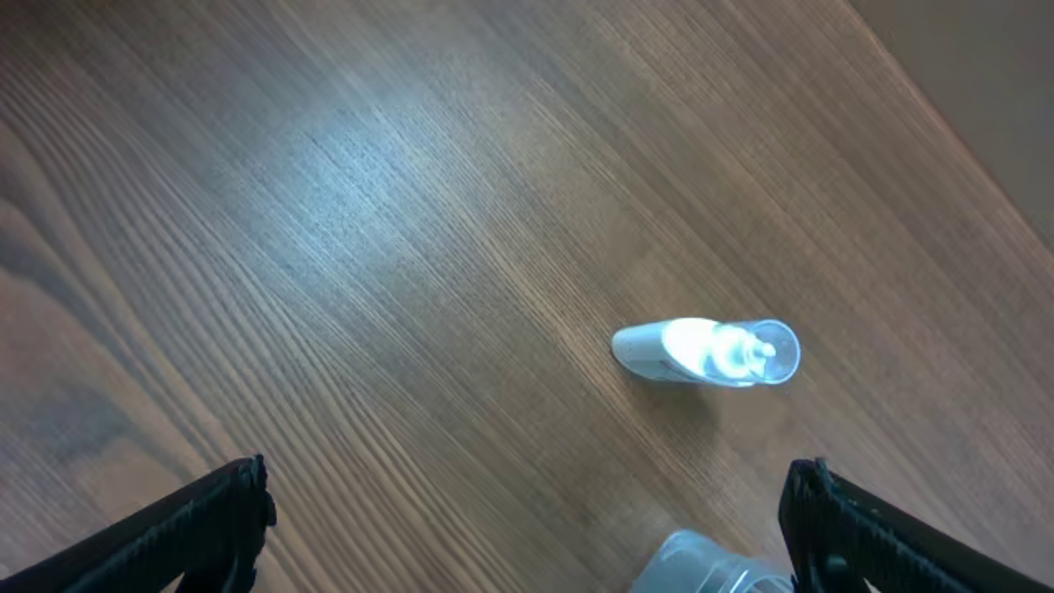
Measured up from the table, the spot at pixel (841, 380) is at 0.0 centimeters.
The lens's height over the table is 36.3 centimeters.
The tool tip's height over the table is 26.6 centimeters.
